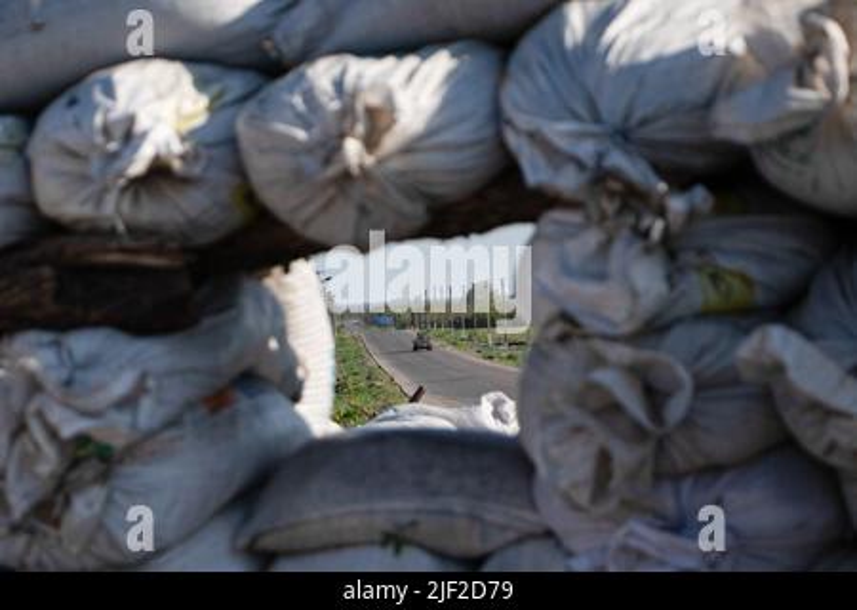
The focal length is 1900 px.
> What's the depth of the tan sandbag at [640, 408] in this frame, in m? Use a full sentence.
In this image, the depth of the tan sandbag at [640, 408] is roughly 3.320 m.
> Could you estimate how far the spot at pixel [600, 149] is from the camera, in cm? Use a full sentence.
Measured from the camera, the spot at pixel [600, 149] is 331.2 cm away.
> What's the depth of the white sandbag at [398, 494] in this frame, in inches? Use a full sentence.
The white sandbag at [398, 494] lies at roughly 136.7 in from the camera.
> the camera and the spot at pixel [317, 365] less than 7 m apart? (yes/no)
Yes
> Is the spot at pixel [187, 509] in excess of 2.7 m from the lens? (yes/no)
Yes
